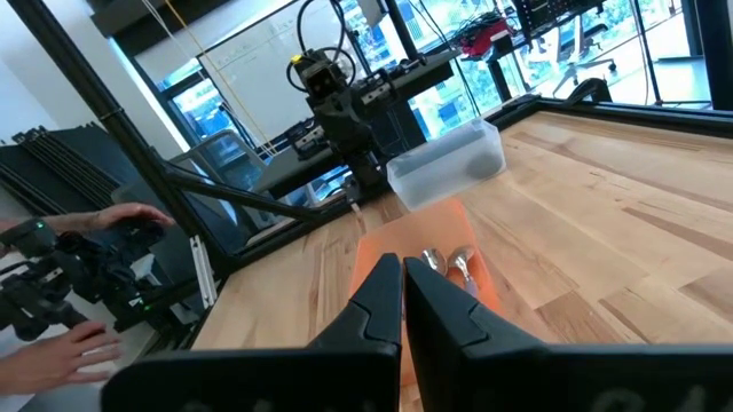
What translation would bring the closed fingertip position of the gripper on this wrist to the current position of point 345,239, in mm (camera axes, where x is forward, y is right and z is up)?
(538, -61, -42)

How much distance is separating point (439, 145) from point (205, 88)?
341.1 centimetres

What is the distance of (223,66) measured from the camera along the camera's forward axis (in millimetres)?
3123

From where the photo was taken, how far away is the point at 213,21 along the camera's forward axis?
331.4 centimetres

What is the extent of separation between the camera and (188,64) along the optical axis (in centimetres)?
341.7

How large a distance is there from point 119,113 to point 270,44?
273.5 cm

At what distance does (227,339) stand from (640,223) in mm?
534

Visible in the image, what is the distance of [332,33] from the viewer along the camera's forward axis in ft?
10.346

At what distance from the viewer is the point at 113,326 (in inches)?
31.85

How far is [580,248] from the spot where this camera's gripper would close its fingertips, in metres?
0.305

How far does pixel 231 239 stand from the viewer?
823 millimetres

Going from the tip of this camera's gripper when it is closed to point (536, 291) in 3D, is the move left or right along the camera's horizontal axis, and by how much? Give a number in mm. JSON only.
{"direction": "right", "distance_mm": 136}

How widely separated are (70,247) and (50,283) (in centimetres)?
11.0

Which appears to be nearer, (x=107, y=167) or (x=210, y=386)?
(x=210, y=386)

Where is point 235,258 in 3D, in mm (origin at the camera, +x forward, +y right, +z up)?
(786, -295, -112)

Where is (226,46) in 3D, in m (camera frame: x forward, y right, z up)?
(3.091, -1.243, 1.337)

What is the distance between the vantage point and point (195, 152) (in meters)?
2.036

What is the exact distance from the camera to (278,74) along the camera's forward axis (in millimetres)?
3163

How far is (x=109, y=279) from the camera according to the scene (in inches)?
30.22

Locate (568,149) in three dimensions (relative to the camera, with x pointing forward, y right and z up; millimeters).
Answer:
(535, 283, 81)

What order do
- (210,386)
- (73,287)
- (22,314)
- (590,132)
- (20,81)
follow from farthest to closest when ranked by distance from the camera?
(20,81) > (73,287) > (22,314) > (590,132) > (210,386)

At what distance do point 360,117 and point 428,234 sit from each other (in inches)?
9.48

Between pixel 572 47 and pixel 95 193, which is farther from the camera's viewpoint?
pixel 572 47

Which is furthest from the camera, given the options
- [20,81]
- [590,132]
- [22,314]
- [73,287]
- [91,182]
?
[20,81]

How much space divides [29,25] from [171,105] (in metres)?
3.288

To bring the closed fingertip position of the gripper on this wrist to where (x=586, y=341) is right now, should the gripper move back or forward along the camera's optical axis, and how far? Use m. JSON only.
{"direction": "forward", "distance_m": 0.157}

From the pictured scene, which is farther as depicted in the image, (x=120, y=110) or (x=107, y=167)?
(x=107, y=167)
